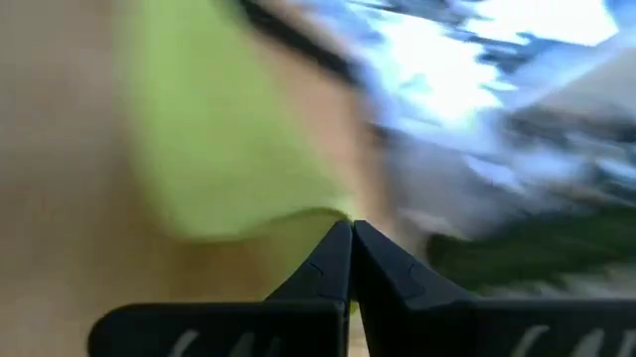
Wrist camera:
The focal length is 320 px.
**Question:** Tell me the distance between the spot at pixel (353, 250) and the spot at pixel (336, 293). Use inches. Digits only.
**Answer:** 1.1

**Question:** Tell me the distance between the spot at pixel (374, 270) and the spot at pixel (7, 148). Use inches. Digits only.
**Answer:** 11.8

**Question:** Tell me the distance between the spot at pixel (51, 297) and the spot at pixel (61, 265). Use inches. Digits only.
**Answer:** 0.8

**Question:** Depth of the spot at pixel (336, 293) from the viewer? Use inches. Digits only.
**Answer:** 2.4

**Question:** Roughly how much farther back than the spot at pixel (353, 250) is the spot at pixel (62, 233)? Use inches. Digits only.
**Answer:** 5.7

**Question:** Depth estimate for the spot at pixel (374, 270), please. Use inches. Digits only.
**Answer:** 2.9

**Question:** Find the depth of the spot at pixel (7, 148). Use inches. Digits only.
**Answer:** 9.4

